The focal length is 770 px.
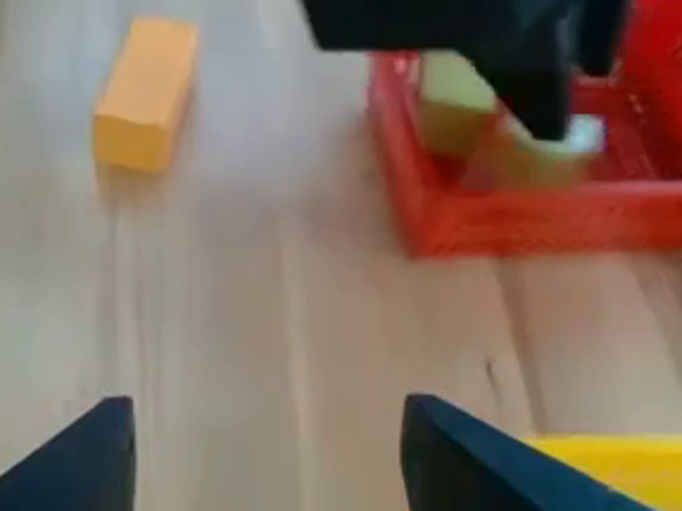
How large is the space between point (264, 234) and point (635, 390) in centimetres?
15.3

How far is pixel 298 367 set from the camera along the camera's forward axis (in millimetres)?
282

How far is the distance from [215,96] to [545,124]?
0.458ft

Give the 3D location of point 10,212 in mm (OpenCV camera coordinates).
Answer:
(-130, -17, 288)

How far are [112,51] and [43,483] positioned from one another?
1.013ft

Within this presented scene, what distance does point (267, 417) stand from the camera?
0.269 metres

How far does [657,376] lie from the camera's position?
0.319 metres

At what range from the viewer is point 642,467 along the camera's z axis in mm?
241

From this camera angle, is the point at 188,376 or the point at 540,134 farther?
the point at 540,134

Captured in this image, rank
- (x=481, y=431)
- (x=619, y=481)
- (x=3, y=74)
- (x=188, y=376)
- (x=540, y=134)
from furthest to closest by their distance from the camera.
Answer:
(x=3, y=74)
(x=540, y=134)
(x=188, y=376)
(x=619, y=481)
(x=481, y=431)

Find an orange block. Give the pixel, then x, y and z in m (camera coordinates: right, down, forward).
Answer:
(150, 86), at (-0.076, -0.067, 0.301)

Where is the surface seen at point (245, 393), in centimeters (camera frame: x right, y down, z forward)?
(-3.4, 4.9, 27.2)

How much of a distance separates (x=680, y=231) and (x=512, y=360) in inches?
3.66

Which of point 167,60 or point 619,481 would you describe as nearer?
point 619,481

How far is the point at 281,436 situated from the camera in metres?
0.266

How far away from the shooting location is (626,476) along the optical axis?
0.244 m

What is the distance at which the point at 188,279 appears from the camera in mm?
291

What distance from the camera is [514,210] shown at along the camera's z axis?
30.0cm
